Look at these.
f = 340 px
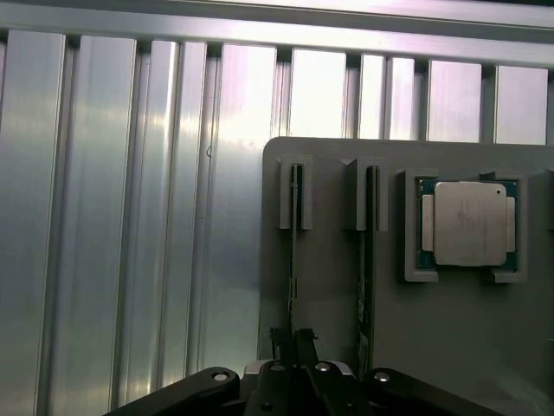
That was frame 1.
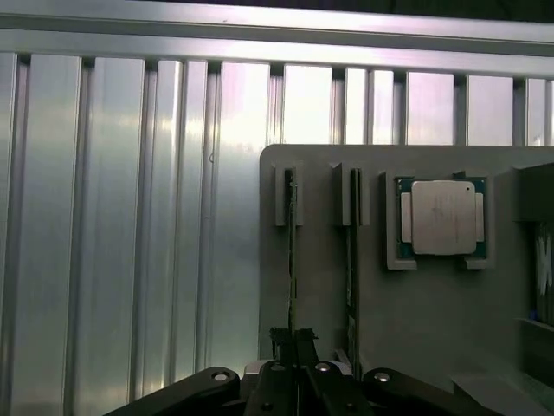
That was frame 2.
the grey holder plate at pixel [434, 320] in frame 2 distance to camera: 0.207 meters
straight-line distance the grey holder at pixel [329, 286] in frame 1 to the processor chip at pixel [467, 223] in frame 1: 0.078 meters
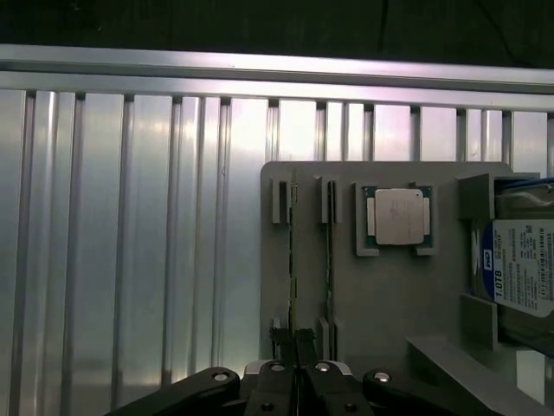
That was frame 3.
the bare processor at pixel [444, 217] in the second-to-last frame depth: 0.195 meters
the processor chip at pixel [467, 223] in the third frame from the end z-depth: 0.172 meters
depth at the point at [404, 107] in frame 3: 0.286 meters
